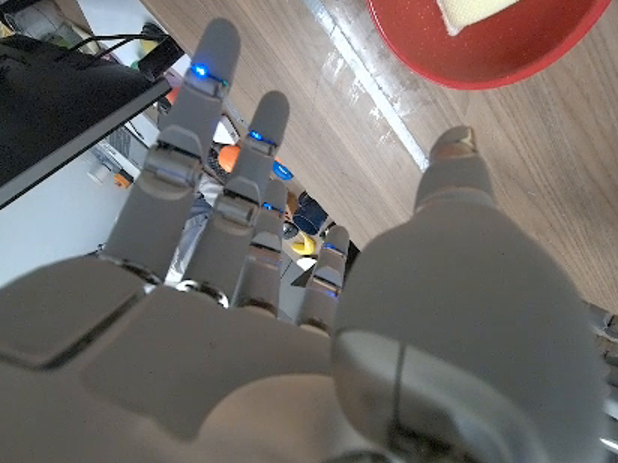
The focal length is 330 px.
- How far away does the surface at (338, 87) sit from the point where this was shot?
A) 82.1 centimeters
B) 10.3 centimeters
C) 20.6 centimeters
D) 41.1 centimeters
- D
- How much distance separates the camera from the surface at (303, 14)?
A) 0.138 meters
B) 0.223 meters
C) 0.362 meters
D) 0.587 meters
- C
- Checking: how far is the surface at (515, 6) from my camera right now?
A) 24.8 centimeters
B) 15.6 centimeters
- A
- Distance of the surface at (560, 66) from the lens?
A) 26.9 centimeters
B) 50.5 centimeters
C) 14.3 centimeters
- A
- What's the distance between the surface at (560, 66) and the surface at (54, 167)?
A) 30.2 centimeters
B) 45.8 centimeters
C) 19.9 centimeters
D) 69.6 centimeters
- D
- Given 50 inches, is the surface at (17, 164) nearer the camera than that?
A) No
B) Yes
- B
